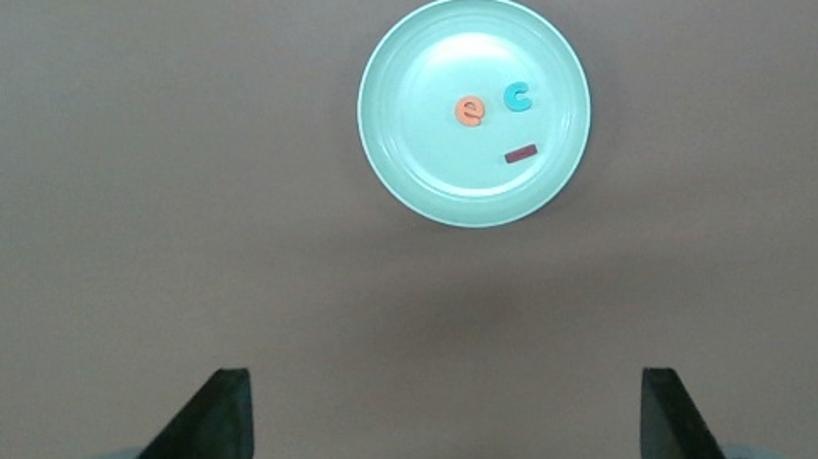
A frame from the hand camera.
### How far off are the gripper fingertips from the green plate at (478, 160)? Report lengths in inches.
16.4in

